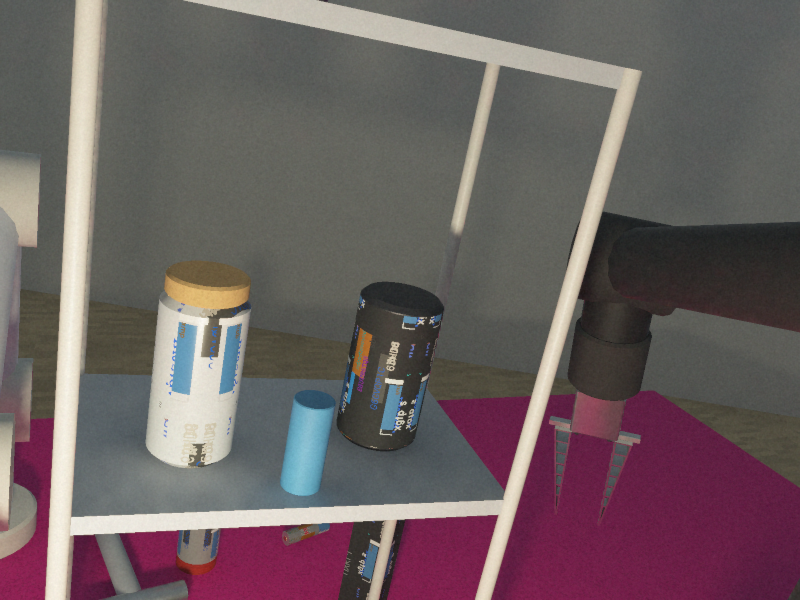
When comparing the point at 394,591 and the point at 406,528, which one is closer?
the point at 394,591

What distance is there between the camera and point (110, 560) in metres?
0.85

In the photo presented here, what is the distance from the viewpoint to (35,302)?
3007 millimetres

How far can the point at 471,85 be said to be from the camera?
290.0 centimetres

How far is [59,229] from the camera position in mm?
3029

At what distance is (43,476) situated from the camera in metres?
1.00

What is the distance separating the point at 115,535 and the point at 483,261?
7.846 feet

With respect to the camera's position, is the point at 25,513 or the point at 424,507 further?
the point at 25,513

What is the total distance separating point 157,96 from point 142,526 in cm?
268.4

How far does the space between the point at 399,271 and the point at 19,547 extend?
7.709ft

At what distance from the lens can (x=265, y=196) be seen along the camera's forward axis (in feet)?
9.89

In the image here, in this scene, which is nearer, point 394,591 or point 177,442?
point 177,442

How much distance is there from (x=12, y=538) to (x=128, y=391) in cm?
38.4

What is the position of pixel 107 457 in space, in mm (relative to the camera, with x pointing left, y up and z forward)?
(201, -108, 515)

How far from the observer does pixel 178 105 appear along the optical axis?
9.468ft

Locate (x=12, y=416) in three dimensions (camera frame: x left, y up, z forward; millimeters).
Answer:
(314, -94, 608)

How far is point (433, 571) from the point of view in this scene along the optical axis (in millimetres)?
977
